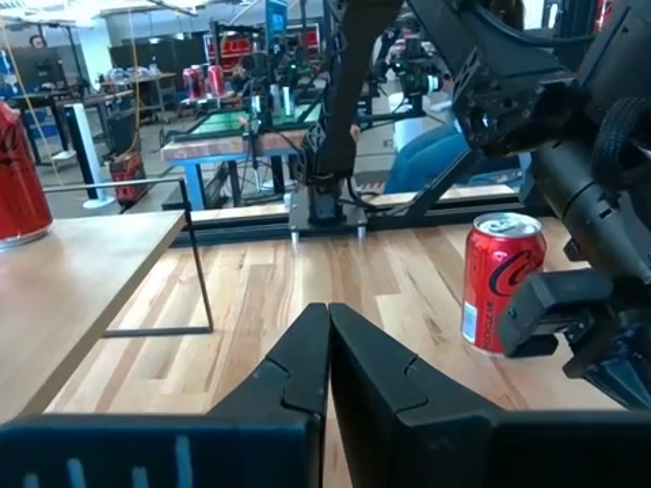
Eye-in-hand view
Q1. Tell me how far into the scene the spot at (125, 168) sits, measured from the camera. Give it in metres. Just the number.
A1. 3.996

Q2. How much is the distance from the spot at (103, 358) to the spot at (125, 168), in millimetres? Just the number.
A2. 3997

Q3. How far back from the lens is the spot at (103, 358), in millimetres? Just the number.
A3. 453

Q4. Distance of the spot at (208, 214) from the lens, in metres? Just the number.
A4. 0.867

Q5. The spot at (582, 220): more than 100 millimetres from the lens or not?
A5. Yes.

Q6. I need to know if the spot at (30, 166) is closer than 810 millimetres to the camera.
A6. Yes.

